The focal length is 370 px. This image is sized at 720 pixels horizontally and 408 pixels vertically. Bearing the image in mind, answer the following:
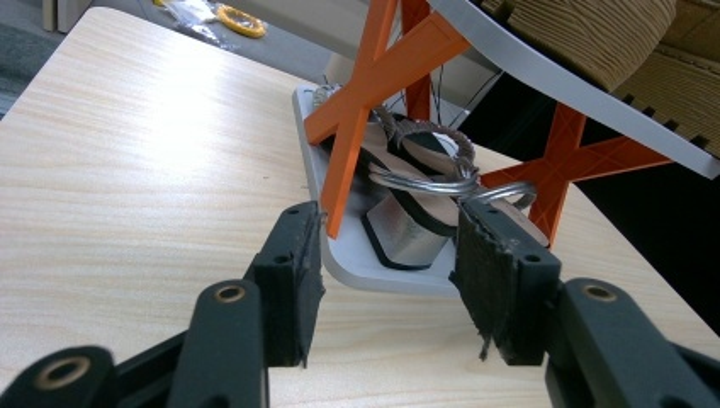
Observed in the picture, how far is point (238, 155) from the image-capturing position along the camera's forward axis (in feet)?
0.95

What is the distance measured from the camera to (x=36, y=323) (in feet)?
0.49

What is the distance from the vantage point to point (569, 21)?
15.3 centimetres

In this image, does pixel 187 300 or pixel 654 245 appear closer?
pixel 187 300

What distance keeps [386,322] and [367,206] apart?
0.329 ft

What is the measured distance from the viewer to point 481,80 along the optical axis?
1.77m

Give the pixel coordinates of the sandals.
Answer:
(425,192)

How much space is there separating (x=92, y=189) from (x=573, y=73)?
0.26m

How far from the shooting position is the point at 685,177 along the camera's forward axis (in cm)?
109.2

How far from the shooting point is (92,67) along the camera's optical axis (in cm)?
27.8

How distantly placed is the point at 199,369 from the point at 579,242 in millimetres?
575

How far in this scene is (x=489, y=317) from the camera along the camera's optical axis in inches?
3.23

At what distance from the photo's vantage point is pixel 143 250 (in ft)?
0.64

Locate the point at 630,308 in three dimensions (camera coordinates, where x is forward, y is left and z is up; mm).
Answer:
(61, -45, -17)

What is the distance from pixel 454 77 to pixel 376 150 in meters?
1.58

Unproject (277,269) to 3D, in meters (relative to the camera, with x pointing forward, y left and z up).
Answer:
(0.074, 0.016, -0.013)

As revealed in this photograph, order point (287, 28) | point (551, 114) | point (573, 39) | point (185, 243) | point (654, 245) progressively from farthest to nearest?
point (287, 28), point (551, 114), point (654, 245), point (185, 243), point (573, 39)

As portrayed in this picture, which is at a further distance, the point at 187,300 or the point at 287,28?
the point at 287,28
